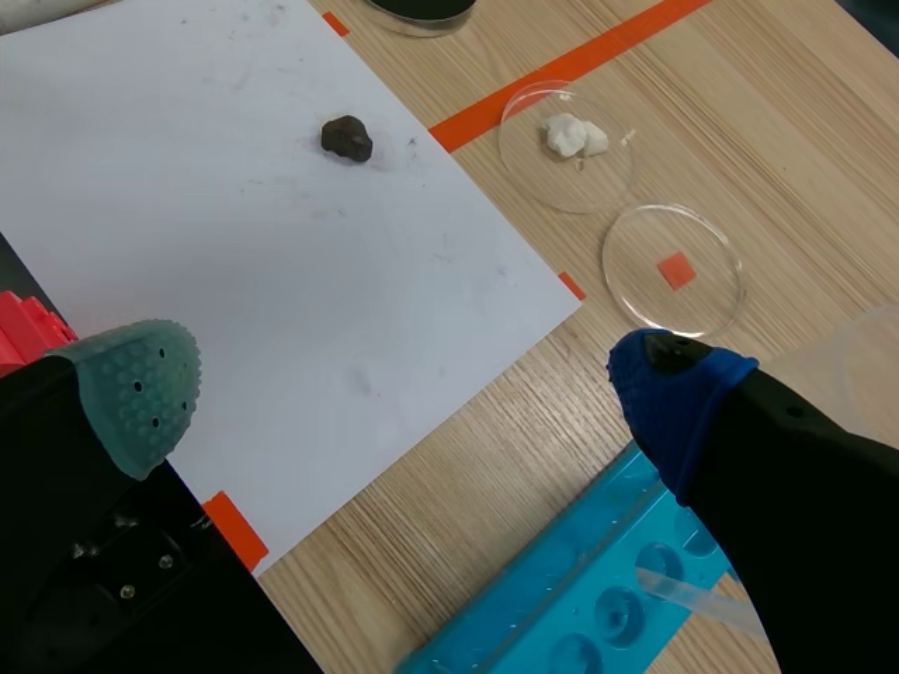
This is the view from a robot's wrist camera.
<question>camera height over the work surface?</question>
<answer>10.5 in</answer>
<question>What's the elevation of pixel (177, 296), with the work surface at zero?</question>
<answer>0.0 in</answer>
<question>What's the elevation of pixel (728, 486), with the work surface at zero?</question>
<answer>7.4 in</answer>
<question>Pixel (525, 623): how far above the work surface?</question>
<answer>0.8 in</answer>
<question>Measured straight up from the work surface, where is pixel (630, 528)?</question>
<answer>0.8 in</answer>
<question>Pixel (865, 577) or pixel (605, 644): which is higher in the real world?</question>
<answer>pixel (865, 577)</answer>
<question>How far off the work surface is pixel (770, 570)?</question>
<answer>7.6 in</answer>
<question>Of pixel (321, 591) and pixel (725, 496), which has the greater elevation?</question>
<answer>pixel (725, 496)</answer>
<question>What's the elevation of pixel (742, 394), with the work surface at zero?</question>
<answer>7.7 in</answer>
